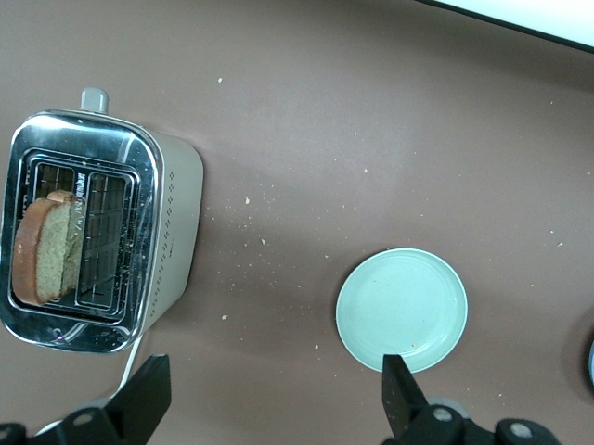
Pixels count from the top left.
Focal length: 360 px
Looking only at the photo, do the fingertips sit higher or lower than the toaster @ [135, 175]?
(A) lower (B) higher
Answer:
A
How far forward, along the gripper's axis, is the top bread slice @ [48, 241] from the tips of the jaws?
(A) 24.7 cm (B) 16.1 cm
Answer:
B
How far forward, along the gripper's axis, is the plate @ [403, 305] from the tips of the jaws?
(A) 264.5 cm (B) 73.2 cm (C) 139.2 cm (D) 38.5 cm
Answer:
D
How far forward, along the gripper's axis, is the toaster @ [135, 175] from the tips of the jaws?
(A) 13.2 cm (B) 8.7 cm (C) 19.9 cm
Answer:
C
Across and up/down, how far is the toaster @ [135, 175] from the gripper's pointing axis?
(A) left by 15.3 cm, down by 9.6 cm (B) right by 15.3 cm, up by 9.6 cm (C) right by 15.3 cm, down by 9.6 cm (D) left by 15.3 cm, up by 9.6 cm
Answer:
D
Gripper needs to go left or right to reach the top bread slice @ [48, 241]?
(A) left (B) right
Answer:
A
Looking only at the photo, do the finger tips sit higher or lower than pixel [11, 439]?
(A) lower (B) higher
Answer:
B
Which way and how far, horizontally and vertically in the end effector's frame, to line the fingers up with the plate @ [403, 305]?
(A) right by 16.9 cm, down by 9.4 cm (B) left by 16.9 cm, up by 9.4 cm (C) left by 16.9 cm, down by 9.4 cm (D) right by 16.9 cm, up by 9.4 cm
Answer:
A
